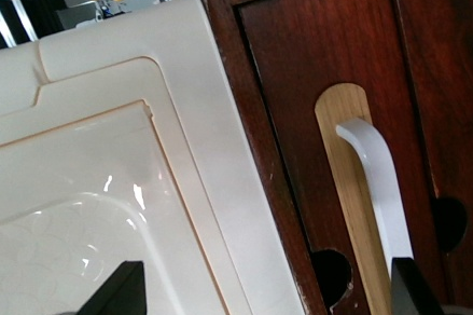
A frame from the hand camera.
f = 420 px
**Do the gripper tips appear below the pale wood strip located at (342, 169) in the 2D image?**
yes

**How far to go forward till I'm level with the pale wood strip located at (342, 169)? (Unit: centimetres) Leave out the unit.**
6.7

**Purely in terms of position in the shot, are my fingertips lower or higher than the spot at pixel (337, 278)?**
higher

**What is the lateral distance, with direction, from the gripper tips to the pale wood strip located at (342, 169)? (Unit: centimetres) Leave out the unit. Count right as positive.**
3.7

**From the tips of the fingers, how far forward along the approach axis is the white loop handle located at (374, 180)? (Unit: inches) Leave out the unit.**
1.6

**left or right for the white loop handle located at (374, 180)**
right

